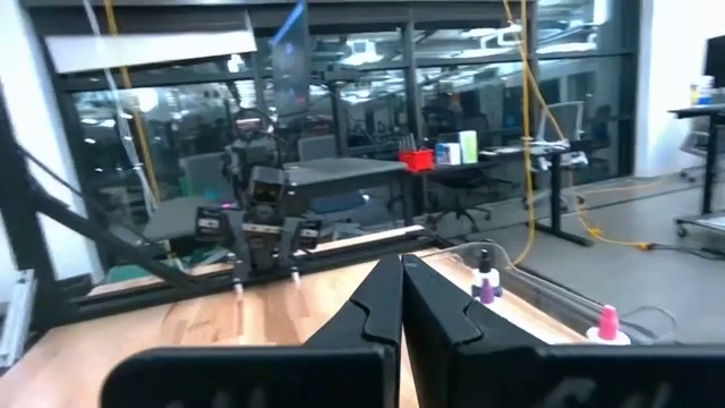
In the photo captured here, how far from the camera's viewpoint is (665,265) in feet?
8.118

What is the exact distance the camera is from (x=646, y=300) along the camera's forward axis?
2.086m

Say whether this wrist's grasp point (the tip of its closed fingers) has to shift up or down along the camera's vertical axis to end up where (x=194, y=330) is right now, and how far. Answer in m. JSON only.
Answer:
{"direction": "down", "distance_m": 0.174}

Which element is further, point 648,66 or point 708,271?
point 648,66

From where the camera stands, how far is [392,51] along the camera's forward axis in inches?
145.08

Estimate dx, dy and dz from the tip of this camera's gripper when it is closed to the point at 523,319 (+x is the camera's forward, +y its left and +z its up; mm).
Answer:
(388, -200, -136)

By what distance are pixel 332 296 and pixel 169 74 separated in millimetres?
3609

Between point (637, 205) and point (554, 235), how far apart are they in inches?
48.78

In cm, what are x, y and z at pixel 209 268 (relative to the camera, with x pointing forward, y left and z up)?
(82.4, 36.1, -14.1)

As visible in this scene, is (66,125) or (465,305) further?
(66,125)

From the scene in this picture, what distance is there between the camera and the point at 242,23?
3.271 m

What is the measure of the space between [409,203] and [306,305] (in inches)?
91.93

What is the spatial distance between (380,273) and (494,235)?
3571 mm

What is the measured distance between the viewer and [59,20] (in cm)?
294.9

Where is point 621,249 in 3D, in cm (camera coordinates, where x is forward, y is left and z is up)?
(279.9, -193.7, -34.3)

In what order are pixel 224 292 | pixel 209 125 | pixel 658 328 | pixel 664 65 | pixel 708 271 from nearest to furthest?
pixel 224 292 → pixel 658 328 → pixel 708 271 → pixel 209 125 → pixel 664 65

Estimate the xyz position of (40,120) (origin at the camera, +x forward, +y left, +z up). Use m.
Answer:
(2.899, 2.630, 0.675)

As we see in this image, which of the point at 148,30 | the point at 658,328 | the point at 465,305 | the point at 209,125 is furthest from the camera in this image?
the point at 209,125

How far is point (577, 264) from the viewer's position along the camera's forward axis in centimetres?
263.9

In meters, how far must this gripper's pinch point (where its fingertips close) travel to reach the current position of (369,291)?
0.033

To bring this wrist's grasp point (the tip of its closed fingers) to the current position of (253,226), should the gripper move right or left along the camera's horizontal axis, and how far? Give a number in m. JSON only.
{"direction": "left", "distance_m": 0.182}

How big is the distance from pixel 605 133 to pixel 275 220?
517.1 cm

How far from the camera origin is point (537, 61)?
418.5 centimetres

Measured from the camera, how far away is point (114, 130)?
3392mm

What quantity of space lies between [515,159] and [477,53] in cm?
159.9

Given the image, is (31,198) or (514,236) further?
(514,236)

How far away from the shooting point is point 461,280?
63.5cm
